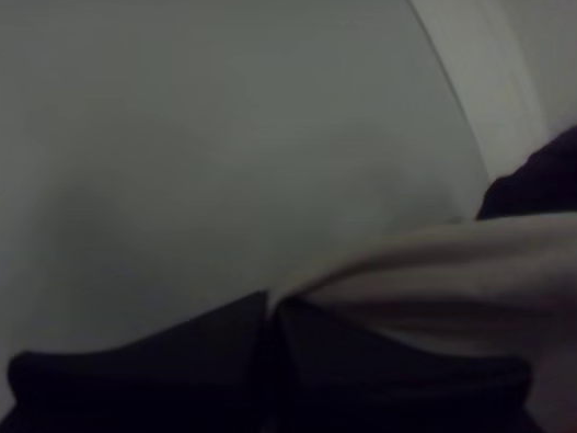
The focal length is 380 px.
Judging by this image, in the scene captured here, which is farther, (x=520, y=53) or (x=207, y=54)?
(x=520, y=53)

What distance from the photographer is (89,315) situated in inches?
16.49

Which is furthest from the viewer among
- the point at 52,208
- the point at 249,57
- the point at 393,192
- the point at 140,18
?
the point at 393,192

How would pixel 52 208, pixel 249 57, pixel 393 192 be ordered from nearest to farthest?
pixel 52 208
pixel 249 57
pixel 393 192

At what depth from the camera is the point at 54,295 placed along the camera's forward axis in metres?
0.395

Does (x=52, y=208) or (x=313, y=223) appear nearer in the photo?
(x=52, y=208)

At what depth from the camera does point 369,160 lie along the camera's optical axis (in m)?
0.710

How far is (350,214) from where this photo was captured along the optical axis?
26.60 inches

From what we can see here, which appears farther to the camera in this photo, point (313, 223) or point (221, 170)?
point (313, 223)

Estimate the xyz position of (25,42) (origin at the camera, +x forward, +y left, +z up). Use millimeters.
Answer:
(374, 348, 231)

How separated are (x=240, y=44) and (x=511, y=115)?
3.530ft

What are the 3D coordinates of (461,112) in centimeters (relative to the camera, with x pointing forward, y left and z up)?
(94.2, -48.2, 28.3)

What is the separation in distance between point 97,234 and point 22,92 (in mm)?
214

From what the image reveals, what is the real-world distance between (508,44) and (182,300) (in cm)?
133.9

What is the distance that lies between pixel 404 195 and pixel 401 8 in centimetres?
48.9

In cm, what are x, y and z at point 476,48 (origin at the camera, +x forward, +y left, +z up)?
(104.7, -62.9, 54.3)

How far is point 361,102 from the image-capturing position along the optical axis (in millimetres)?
711

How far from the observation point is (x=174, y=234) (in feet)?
1.611

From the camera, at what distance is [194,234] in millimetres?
507

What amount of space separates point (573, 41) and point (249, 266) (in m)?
1.342

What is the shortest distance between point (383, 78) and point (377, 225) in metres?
0.316

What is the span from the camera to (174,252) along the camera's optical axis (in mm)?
490

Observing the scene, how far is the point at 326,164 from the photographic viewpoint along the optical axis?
64.8 centimetres
